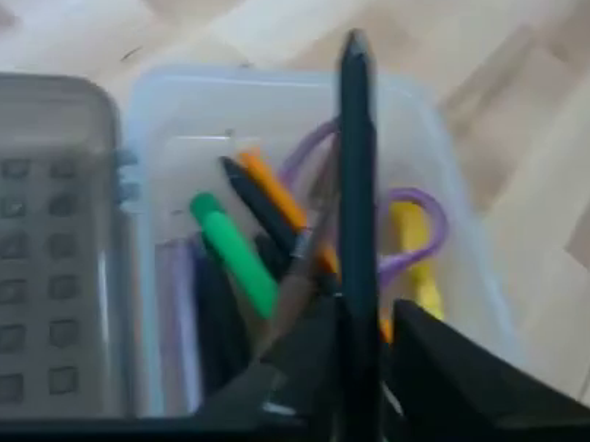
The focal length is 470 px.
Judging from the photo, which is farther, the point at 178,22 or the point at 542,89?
the point at 542,89

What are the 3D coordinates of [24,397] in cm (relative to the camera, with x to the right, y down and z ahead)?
(-9.1, 6.0, 16.2)

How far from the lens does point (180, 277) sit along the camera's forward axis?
0.604ft

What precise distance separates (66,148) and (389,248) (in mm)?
143

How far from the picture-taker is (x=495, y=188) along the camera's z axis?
250 mm

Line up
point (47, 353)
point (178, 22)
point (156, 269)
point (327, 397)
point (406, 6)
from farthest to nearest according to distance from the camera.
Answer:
1. point (406, 6)
2. point (178, 22)
3. point (156, 269)
4. point (47, 353)
5. point (327, 397)

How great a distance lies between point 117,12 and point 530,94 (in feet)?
0.794

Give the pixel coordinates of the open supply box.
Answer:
[465, 261]

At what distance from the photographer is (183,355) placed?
0.173 meters

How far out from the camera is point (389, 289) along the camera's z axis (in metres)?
0.206

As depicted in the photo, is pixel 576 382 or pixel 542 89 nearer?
pixel 576 382

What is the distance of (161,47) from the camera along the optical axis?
9.39 inches

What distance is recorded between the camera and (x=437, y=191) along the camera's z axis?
239mm

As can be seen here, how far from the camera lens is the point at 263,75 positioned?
0.802 ft

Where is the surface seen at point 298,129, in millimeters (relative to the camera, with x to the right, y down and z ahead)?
(2, -44, 232)

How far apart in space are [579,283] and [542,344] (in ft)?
0.149

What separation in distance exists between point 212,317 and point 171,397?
31 millimetres

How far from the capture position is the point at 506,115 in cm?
27.6

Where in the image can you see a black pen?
(358,188)
